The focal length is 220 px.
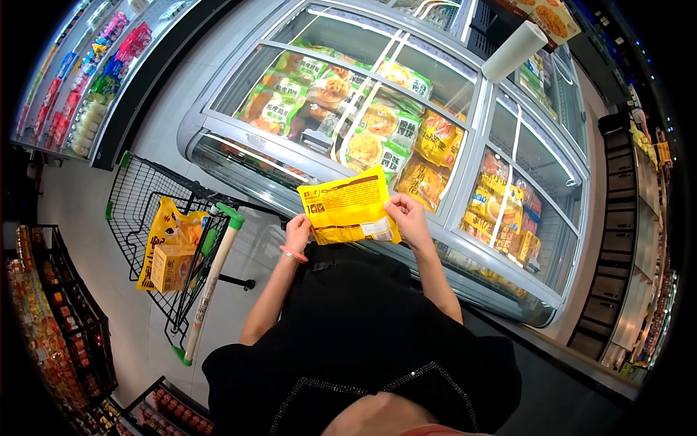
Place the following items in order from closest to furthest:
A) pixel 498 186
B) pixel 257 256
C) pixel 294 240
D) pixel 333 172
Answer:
1. pixel 294 240
2. pixel 333 172
3. pixel 498 186
4. pixel 257 256

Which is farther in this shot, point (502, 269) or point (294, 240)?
point (502, 269)

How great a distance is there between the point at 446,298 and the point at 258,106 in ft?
2.91

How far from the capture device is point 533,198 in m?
1.02

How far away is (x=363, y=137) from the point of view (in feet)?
2.50

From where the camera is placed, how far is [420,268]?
0.40 metres

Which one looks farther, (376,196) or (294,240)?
(294,240)

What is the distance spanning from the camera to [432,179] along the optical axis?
0.98 m

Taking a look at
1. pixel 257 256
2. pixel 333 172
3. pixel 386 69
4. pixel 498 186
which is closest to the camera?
pixel 333 172

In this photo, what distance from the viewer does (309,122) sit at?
3.027ft

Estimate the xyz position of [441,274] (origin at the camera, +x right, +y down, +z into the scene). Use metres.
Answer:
(0.183, 0.108, 0.386)

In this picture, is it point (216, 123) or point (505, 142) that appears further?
point (505, 142)

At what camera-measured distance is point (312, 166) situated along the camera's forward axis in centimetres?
53.2

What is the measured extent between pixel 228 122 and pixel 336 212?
15.82 inches

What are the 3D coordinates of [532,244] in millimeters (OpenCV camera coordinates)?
(1026, 147, 891)

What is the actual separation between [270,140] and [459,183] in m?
0.52

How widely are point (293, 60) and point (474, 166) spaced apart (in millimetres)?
837

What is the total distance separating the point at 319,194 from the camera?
0.47m

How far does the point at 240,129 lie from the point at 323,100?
38.6 cm

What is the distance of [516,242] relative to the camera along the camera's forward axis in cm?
92.2

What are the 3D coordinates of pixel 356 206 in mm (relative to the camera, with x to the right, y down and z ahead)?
(23, -22, 435)

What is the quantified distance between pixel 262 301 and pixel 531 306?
127.2cm

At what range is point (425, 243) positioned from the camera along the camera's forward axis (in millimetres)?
381
